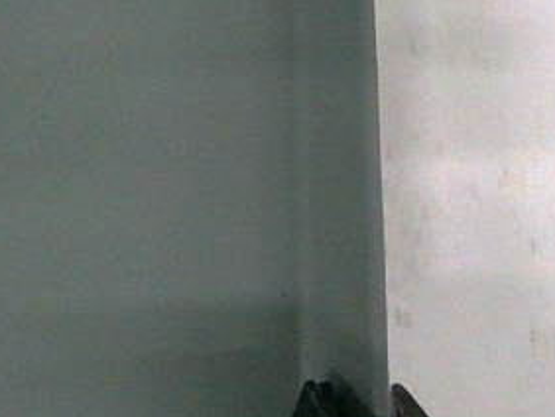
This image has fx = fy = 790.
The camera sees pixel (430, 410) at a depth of 0.11 m.
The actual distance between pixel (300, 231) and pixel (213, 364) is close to 0.02 m.
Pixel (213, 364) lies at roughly 0.11 m from the camera.
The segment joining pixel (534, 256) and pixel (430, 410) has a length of 0.03 m.
